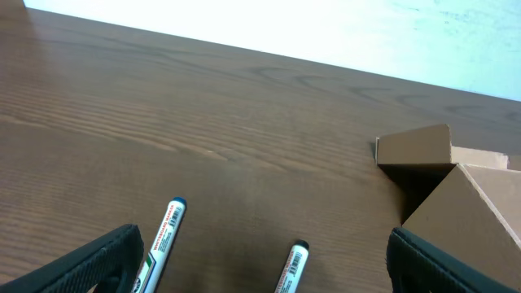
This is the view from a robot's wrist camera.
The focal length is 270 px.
To aim directly at the marker at (149, 276), the end effector must shift, in its own camera frame, down.
To be in line with the marker at (149, 276), the fingertips should slide 0.087 meters left.
Along the gripper's pointing direction, the marker at (149, 276) lies ahead of the fingertips by 0.067 meters.
